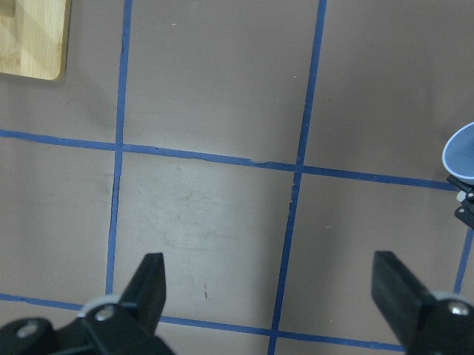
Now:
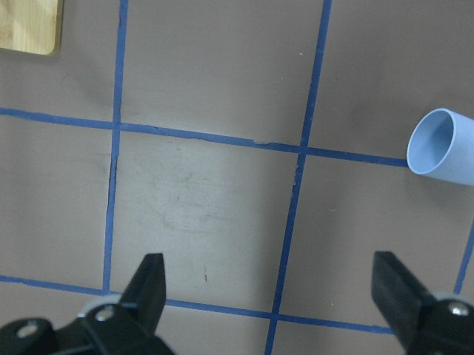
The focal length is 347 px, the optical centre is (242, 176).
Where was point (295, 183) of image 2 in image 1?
[292, 200]
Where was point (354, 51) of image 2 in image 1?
[346, 74]
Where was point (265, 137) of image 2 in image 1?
[262, 156]
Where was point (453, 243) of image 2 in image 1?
[448, 258]
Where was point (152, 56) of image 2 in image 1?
[153, 80]
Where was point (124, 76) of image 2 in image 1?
[127, 100]
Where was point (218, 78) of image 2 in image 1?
[216, 100]
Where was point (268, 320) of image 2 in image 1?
[268, 337]
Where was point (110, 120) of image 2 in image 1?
[113, 141]
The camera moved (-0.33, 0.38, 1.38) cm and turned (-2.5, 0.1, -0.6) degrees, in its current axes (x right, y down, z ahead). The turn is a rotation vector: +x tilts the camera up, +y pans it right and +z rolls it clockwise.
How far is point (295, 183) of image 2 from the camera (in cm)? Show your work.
In image 1: (292, 200)
Lens distortion: small
With the camera's turn undone = (292, 200) rotated by (2.5, -0.1, 0.6) degrees = (291, 185)
Parallax in x = 291 - 295 = -4 px, too small to triangulate
Estimated depth ≈ 45.2 cm
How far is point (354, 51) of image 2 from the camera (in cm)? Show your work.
In image 1: (346, 74)
Lens distortion: small
With the camera's turn undone = (346, 74) rotated by (2.5, -0.1, 0.6) degrees = (348, 58)
Parallax in y = 58 - 51 = 7 px, too small to triangulate
Estimated depth ≈ 42.0 cm
